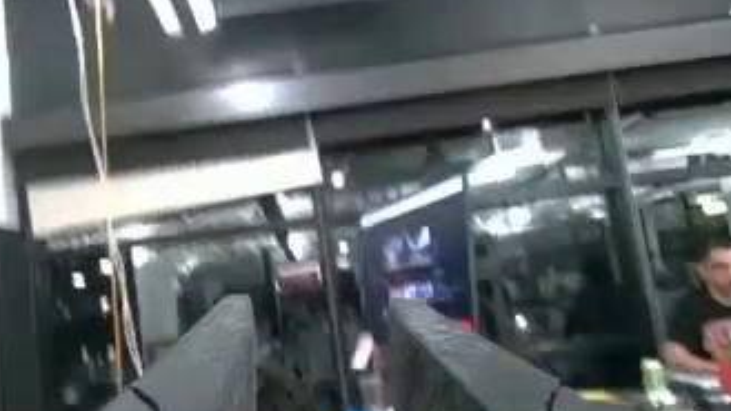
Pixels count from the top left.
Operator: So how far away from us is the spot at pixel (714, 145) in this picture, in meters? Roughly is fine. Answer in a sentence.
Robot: Its depth is about 4.0 meters.
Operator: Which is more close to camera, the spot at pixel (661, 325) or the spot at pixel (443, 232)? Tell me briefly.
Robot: Going with the spot at pixel (443, 232).
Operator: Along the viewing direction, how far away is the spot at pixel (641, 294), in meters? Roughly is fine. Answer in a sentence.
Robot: It's roughly 3.9 meters from the lens.
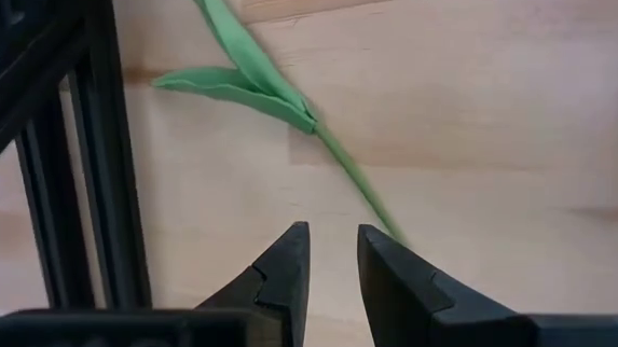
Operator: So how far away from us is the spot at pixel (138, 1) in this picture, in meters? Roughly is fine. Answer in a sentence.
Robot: Its depth is about 0.2 meters.
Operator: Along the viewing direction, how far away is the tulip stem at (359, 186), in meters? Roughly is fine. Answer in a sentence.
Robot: It's roughly 0.2 meters from the lens.
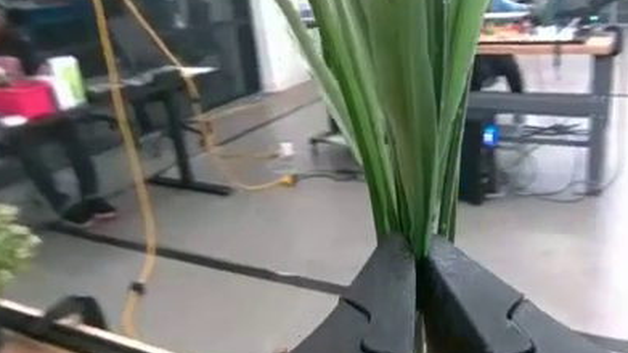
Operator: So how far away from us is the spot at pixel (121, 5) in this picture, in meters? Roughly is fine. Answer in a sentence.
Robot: Its depth is about 4.1 meters.
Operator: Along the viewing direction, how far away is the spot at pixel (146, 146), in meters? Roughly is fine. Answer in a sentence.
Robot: It's roughly 4.3 meters from the lens.
